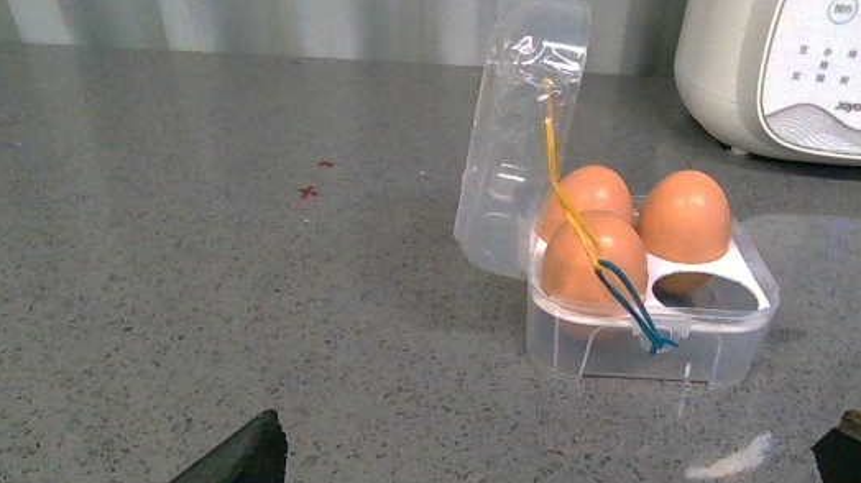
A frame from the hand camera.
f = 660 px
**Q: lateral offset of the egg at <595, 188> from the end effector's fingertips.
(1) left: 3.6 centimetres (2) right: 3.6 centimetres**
2

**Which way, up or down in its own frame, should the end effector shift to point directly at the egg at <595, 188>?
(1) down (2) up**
1

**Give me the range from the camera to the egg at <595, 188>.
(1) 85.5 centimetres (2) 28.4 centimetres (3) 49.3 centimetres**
2

